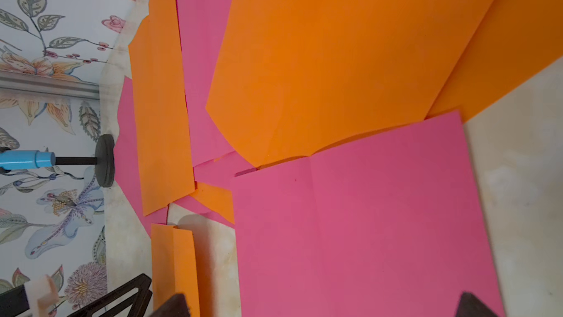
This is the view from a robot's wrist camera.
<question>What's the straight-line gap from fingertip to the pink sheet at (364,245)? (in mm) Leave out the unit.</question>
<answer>87</answer>
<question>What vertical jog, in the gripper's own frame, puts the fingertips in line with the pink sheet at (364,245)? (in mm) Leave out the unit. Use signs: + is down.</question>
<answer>39</answer>
